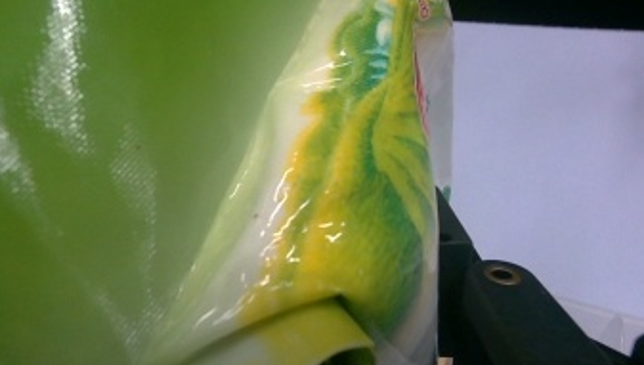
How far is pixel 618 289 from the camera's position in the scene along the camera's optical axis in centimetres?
25.4

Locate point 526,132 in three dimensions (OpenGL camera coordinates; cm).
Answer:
(19.0, 4.6, -38.1)

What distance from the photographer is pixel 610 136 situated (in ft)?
1.185

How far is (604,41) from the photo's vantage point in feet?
1.589

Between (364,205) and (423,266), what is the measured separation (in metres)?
0.015

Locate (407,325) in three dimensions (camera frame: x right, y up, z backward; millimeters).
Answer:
(14, -23, -65)

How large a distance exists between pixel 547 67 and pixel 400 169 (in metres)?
0.480

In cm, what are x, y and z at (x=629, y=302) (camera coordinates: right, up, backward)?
(19.0, -7.4, -24.6)

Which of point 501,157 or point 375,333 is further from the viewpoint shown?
point 501,157

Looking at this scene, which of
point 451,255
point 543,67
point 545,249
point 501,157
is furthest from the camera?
point 543,67

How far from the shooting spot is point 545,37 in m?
0.510

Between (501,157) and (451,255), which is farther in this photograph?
(501,157)

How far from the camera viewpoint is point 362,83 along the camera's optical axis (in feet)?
0.208

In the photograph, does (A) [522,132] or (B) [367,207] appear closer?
(B) [367,207]

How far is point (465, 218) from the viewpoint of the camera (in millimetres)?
316

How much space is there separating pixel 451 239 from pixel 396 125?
3.0 cm

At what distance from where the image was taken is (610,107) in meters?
0.390

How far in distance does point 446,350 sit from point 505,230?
0.818ft

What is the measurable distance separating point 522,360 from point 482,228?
10.63 inches

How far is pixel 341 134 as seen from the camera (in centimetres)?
6.1

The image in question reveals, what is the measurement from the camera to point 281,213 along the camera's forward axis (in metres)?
0.061

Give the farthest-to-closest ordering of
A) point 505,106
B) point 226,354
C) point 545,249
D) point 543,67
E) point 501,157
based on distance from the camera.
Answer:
point 543,67
point 505,106
point 501,157
point 545,249
point 226,354
